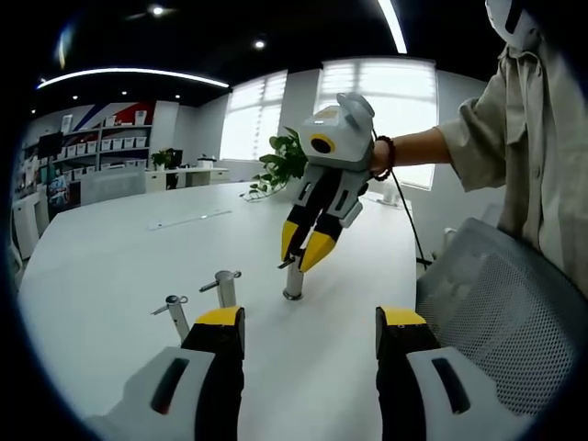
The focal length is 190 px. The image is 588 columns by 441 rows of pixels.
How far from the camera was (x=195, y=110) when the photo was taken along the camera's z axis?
4.32 meters

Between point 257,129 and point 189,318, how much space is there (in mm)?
3731

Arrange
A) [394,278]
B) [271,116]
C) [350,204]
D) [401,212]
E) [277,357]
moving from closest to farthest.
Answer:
1. [277,357]
2. [350,204]
3. [394,278]
4. [401,212]
5. [271,116]

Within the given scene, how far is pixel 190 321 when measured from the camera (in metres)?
0.18

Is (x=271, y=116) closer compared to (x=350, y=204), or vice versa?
(x=350, y=204)

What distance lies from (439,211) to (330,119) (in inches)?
92.98

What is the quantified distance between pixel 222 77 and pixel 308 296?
16.462ft

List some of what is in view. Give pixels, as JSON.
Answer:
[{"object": "mesh chair", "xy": [500, 285]}]

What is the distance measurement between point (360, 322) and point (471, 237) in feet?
0.75

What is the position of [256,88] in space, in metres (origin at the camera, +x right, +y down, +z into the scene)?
(-1.023, -2.740, 3.141)

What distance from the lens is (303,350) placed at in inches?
6.75

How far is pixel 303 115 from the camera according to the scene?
264.9cm

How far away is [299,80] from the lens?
8.357 feet

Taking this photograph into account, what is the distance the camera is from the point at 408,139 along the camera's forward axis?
246 mm

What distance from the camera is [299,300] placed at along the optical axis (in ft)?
0.83

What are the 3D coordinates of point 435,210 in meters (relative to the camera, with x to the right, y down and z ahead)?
(1.542, -0.162, 1.970)

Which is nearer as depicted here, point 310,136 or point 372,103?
point 310,136

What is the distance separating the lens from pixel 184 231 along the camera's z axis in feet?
1.36
